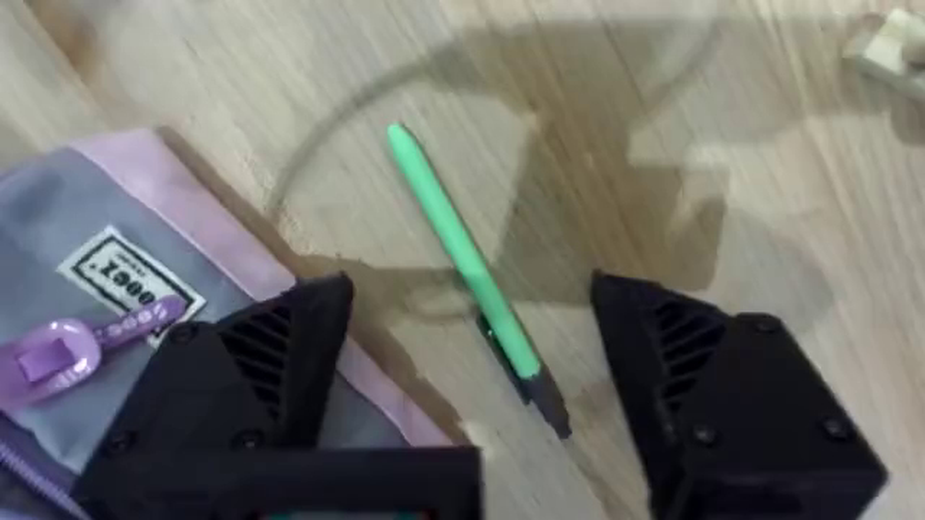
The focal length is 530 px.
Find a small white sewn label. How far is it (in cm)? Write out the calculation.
Pixel: (110, 267)
Endpoints: (113, 310), (152, 258)
Size in pixels = sqrt((152 - 113)**2 + (310 - 258)**2) = 65 px
Physical size ~ 1.9 cm
Depth = focal length * physical size / size in pixels = 530 * 1.9 / 65 = 15.5 cm
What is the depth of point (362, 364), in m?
0.222
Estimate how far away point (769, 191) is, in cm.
19.3
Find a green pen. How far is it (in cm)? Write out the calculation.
Pixel: (535, 383)
Endpoints: (388, 128), (565, 438)
Size in pixels = sqrt((565 - 388)**2 + (438 - 128)**2) = 357 px
Physical size ~ 14.7 cm
Depth = focal length * physical size / size in pixels = 530 * 14.7 / 357 = 21.8 cm
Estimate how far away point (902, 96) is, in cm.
17.9
